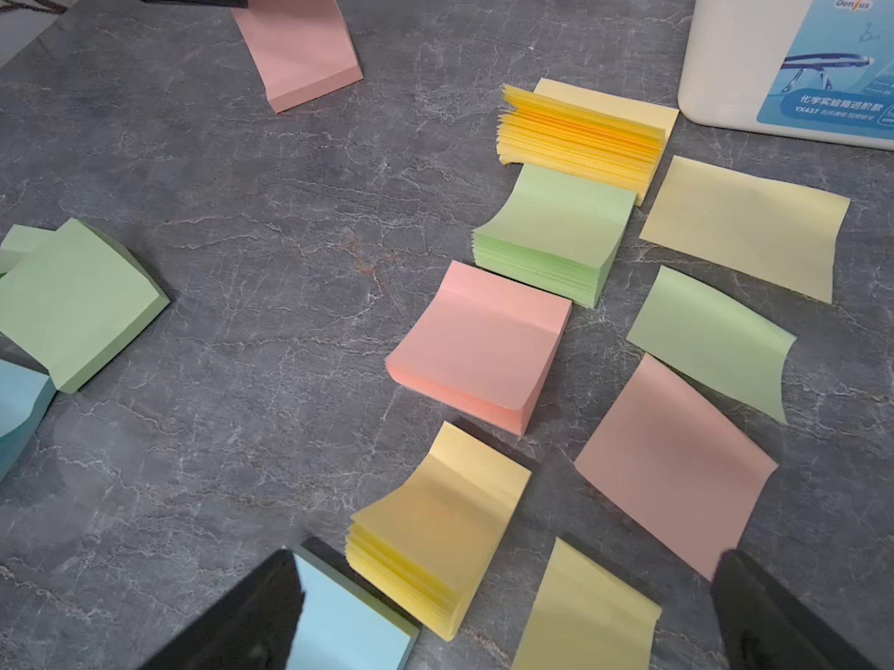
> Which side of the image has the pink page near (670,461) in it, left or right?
Right.
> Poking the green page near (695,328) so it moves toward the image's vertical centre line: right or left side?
Right.
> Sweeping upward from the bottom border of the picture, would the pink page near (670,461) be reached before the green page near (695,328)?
Yes.
